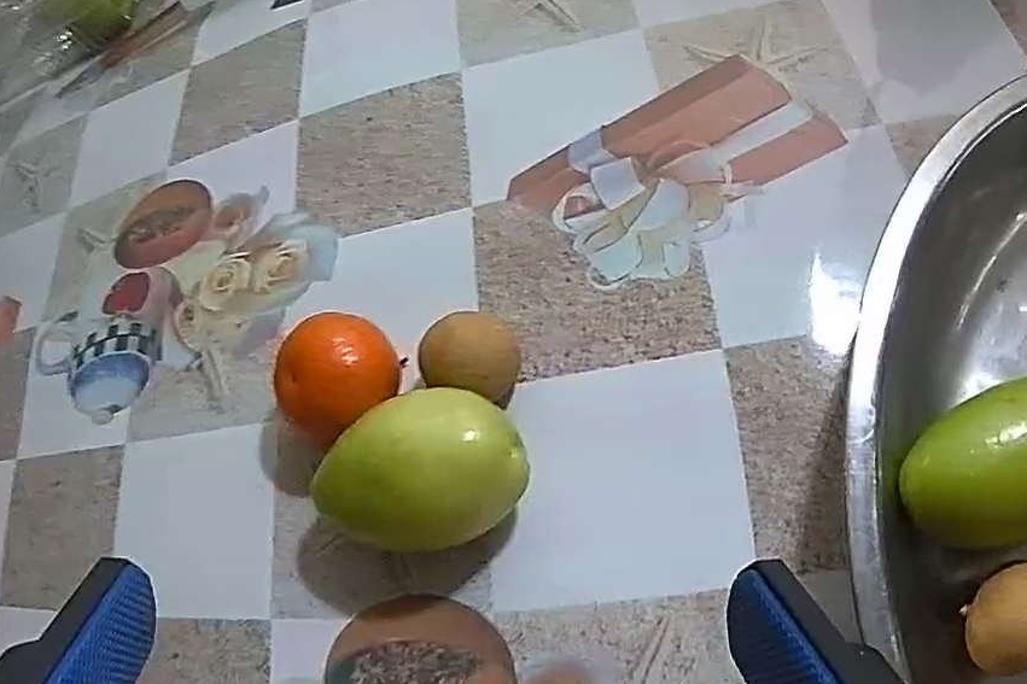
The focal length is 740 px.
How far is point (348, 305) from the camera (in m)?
0.234
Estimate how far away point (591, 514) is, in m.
0.183
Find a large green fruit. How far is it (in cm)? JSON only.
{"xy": [1013, 460], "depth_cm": 11.8}
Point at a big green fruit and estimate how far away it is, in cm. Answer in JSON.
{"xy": [429, 466], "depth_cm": 16.6}
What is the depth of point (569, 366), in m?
0.200
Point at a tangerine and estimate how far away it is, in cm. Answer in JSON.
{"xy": [334, 367], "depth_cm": 19.3}
